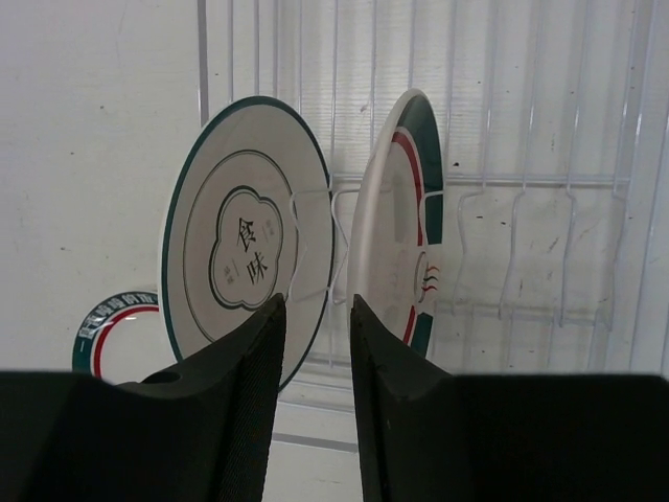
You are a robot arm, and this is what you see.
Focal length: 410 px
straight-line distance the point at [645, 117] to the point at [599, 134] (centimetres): 3.2
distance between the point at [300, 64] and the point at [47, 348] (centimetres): 42.9
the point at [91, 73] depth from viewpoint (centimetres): 40.2
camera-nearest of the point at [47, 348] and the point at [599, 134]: point at [599, 134]
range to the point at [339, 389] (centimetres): 39.7
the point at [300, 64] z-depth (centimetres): 35.3
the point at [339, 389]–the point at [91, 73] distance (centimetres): 39.6
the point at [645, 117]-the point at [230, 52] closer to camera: point at [645, 117]
